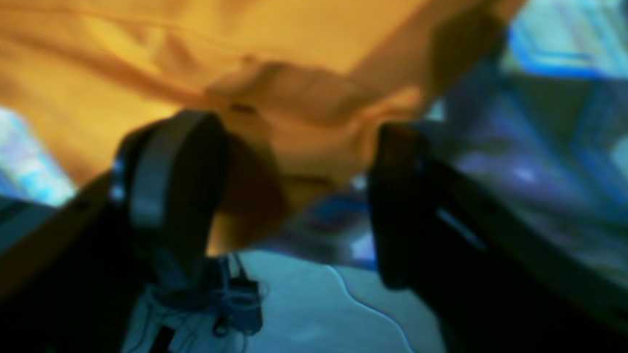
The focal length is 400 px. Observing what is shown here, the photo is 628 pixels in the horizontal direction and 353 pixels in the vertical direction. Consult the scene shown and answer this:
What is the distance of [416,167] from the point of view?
3.42 inches

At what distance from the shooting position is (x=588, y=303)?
0.188 ft

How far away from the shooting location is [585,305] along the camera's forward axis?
0.057 m

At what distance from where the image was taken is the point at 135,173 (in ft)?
0.261

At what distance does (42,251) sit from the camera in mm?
63

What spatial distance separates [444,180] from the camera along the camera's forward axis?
0.085 meters

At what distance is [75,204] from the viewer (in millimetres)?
76

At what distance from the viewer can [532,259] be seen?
0.065 metres
